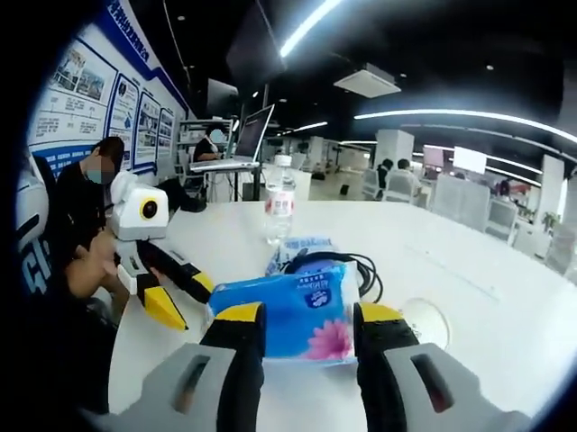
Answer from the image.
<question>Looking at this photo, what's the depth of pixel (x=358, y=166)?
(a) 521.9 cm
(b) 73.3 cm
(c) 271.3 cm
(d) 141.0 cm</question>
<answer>(a)</answer>
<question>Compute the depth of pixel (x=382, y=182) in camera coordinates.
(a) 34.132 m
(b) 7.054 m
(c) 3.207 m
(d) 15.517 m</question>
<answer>(c)</answer>
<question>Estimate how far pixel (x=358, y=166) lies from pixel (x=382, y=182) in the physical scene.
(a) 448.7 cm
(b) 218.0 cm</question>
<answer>(b)</answer>
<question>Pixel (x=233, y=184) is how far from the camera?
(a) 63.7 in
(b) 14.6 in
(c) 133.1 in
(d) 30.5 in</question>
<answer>(a)</answer>
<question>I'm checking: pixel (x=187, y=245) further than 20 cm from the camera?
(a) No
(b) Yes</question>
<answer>(b)</answer>
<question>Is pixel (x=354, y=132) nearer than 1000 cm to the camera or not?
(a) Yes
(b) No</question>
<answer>(a)</answer>
